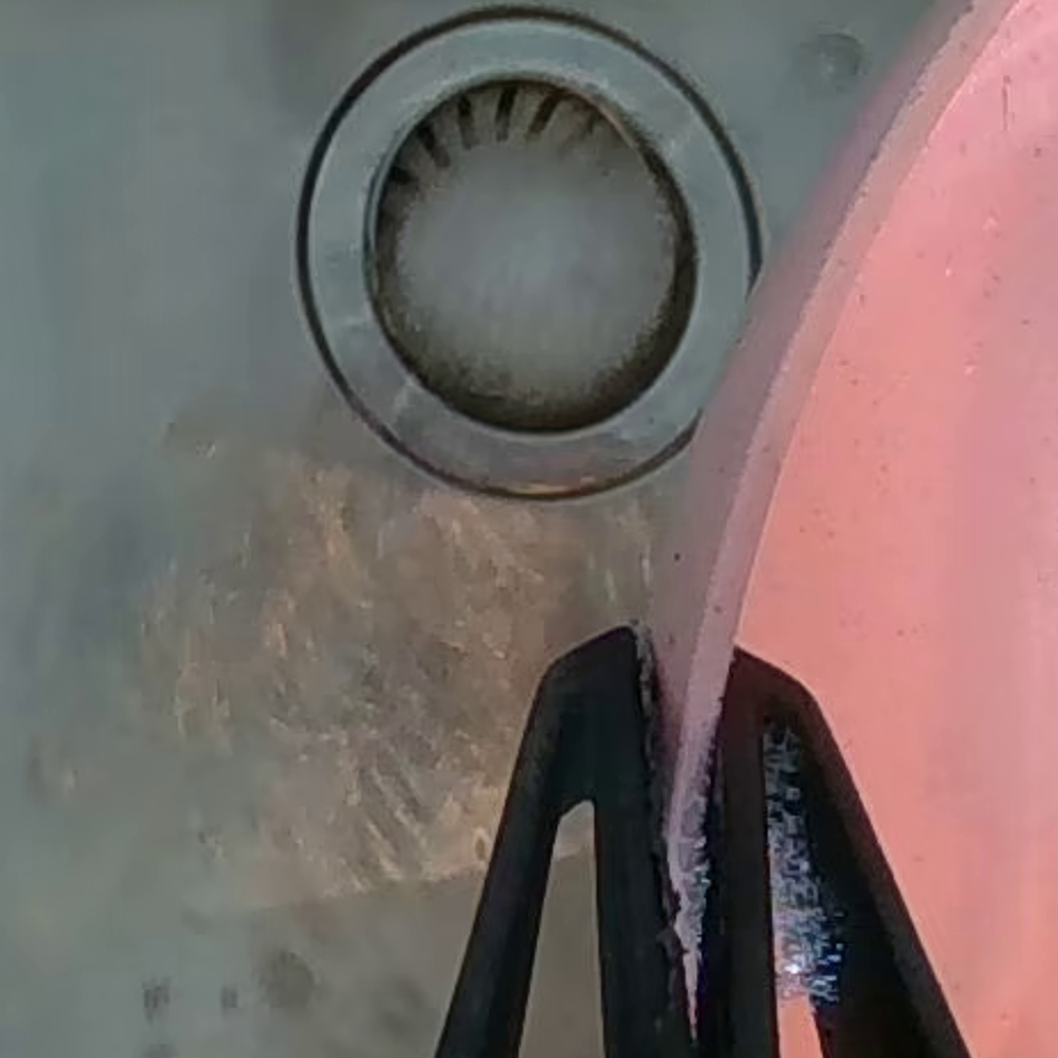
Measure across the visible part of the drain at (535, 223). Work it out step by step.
Actual size ~ 11.6 cm
Opposite edges: (423, 467), (620, 39)
Size in pixels = sqrt((620 - 423)**2 + (467 - 39)**2) = 471 px
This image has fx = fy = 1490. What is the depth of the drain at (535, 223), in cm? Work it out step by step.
Distance = focal length * actual size / size in pixels = 1490 * 11.6 / 471 = 36.7 cm
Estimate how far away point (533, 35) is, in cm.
36.0
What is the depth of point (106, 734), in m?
0.35
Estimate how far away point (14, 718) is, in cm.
34.3
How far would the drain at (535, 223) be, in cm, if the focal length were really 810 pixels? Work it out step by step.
Distance = focal length * actual size / size in pixels = 810 * 11.6 / 471 = 19.9 cm
